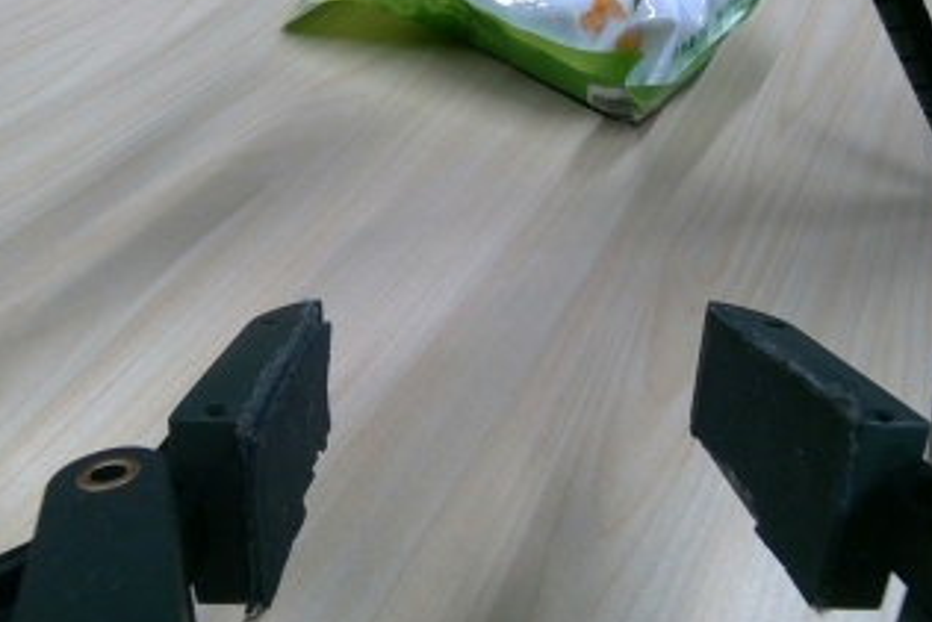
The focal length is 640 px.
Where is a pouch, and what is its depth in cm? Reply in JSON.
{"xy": [555, 10], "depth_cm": 25.4}
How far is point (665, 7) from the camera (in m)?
0.240
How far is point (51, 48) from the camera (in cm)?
31.4
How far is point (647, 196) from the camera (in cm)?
23.9
